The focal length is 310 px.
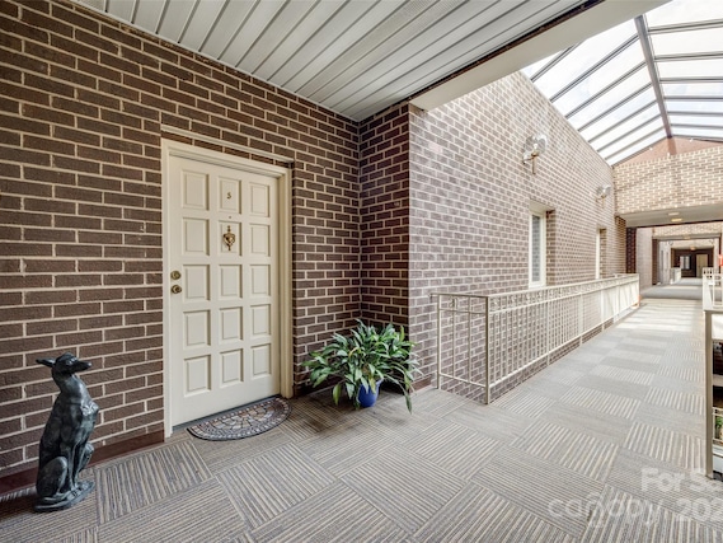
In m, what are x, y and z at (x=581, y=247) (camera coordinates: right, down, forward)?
(4.33, -0.48, 6.05)

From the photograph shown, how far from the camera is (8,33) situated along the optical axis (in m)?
1.54

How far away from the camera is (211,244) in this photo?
7.59ft

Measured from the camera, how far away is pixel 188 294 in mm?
2229

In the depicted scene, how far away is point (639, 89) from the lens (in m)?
4.93

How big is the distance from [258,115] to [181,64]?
21.6 inches

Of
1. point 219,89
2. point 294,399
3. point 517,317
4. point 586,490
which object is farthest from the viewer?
point 517,317

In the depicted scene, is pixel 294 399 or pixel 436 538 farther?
pixel 294 399

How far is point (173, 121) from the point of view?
2.04m

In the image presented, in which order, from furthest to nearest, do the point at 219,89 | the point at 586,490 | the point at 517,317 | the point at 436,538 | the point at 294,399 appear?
the point at 517,317
the point at 294,399
the point at 219,89
the point at 586,490
the point at 436,538

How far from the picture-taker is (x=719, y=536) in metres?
1.26

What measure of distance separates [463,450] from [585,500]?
62 centimetres

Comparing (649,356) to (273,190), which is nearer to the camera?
(273,190)

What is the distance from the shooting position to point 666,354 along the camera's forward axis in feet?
12.6

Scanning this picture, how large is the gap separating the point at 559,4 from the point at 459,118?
1579 millimetres

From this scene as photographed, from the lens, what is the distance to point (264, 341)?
8.61 feet

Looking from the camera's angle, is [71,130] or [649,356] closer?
[71,130]

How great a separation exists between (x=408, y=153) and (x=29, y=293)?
103 inches

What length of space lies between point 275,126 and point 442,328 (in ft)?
7.67

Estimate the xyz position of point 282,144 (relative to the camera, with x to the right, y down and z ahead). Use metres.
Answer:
(-0.64, -1.04, 2.54)

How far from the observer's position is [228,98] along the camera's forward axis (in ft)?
7.42

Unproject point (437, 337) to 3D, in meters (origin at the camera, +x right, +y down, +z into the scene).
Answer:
(0.72, 0.62, 2.91)

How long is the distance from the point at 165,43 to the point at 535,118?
471 cm
